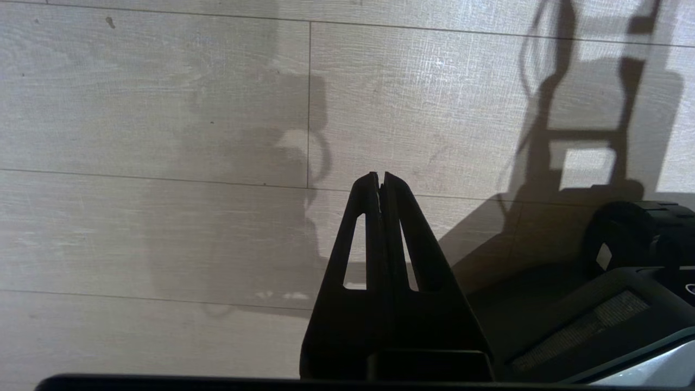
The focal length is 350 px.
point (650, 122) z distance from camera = 41.7 cm
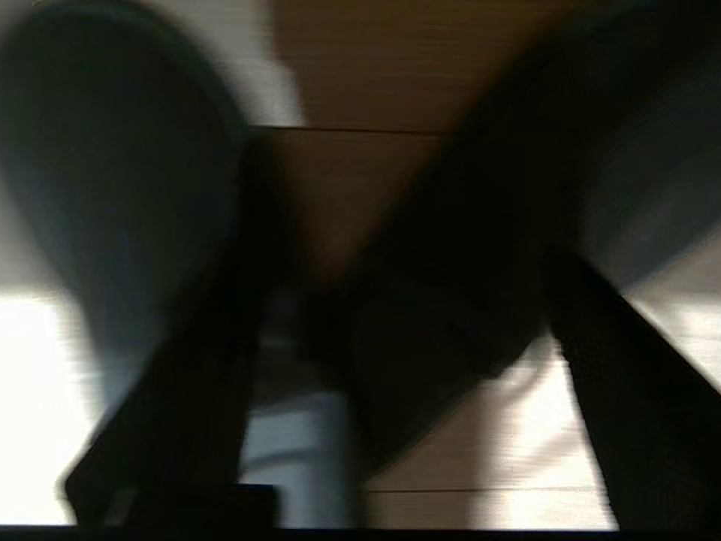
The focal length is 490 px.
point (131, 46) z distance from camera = 17.7 cm
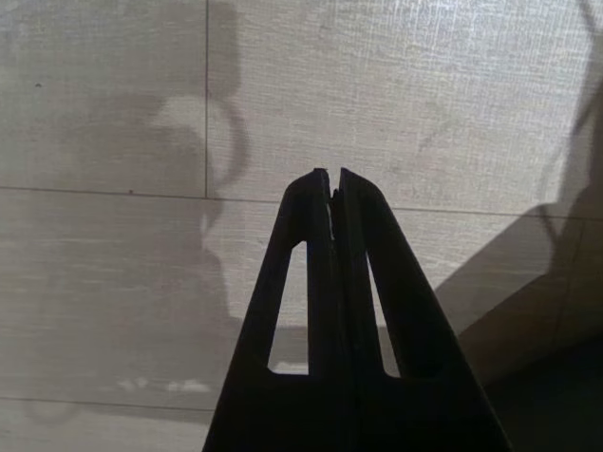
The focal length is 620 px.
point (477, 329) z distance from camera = 50.3 cm
